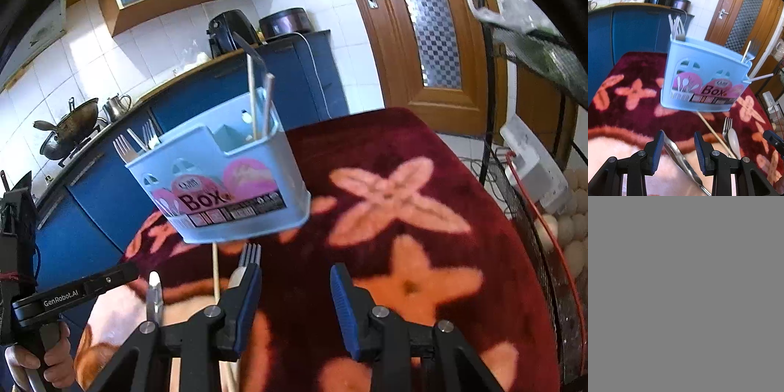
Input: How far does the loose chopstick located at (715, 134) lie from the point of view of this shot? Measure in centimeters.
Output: 19.1 cm
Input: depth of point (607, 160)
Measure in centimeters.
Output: 5.2 cm
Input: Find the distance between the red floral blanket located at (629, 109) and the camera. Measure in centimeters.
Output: 18.5 cm
